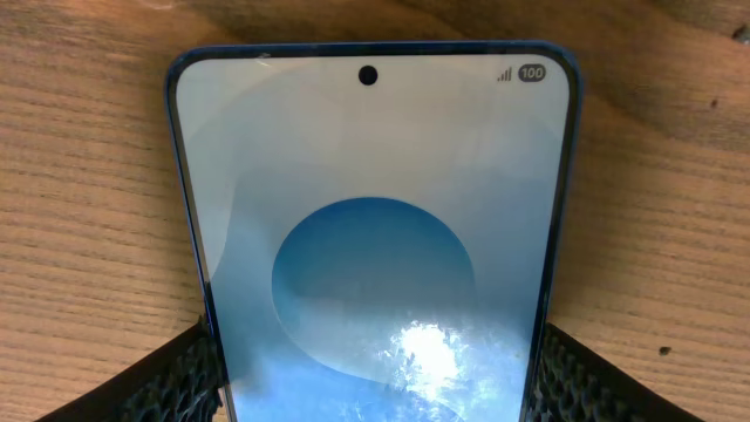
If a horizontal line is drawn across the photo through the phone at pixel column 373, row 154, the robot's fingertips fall below it.
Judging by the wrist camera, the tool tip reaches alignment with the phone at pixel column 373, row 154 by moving up.
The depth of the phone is 3 inches.
